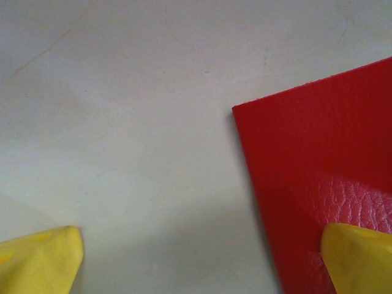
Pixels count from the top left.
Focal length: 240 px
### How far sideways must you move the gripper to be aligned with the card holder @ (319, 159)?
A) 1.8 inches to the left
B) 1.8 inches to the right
B)

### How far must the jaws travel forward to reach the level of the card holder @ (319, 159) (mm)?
14 millimeters

